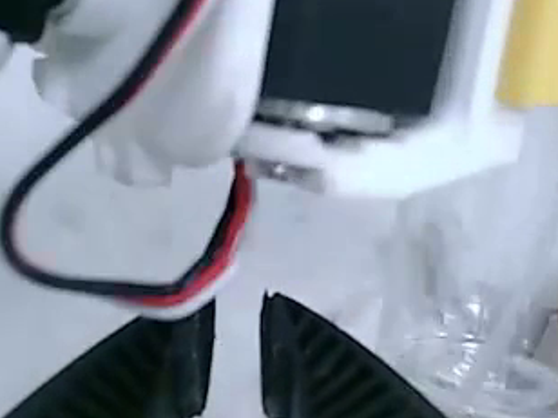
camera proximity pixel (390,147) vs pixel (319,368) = pixel (390,147)
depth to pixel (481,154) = 0.094 metres
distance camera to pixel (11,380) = 0.255 metres
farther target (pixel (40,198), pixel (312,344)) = pixel (40,198)
